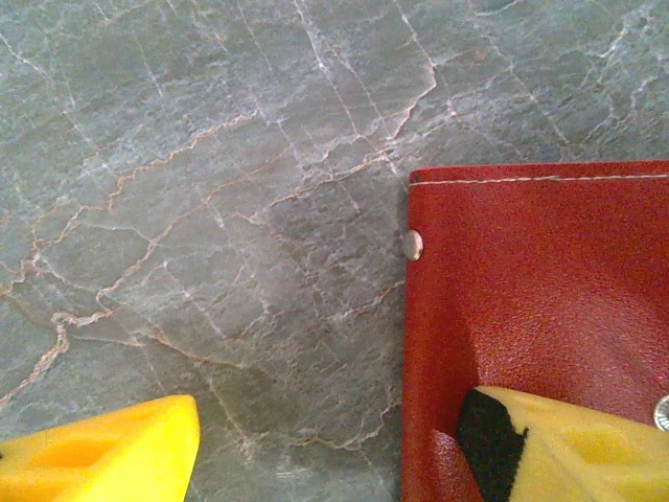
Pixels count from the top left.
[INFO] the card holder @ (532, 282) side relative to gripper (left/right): Right.
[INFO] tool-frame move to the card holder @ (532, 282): Right: 4.1 cm; up: 2.9 cm; forward: 0.6 cm.
